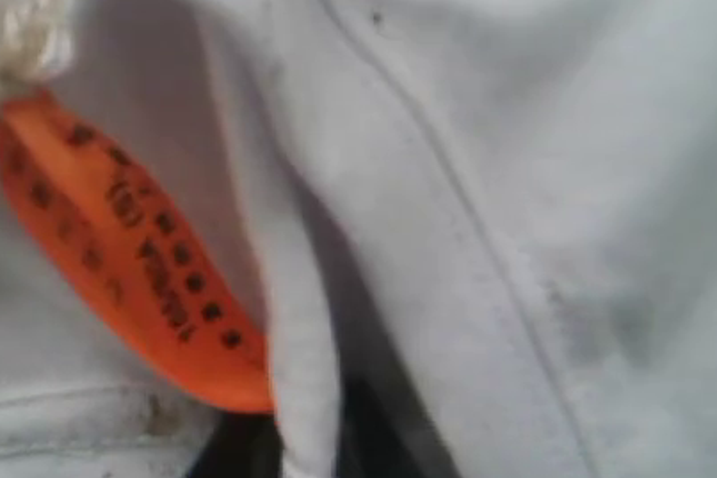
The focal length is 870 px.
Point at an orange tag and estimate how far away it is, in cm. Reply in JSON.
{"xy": [95, 210], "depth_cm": 9.9}
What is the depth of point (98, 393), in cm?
12.3
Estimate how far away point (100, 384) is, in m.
0.123
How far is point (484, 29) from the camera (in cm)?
10.6
